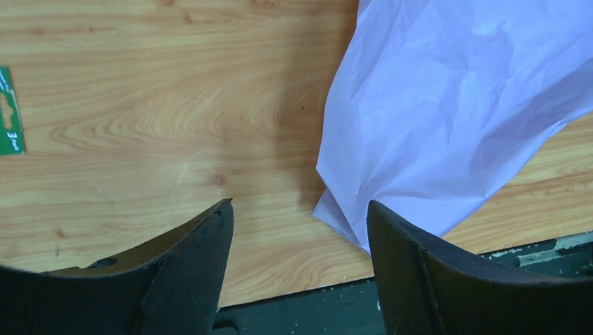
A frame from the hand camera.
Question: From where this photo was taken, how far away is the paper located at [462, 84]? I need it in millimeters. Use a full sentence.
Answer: The photo places the paper located at [462, 84] at a depth of 245 mm.

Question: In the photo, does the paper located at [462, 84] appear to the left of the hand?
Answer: nope

